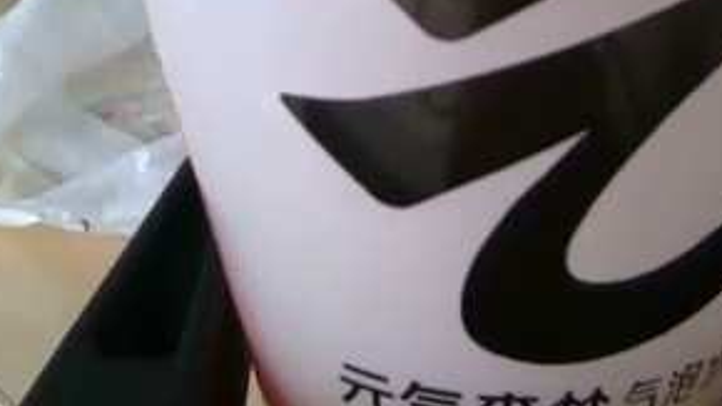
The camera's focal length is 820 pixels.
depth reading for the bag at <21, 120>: 20.0 inches
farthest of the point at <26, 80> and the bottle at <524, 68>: the point at <26, 80>
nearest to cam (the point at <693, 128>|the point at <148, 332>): the point at <693, 128>
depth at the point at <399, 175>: 2.5 inches
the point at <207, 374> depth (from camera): 3.3 inches
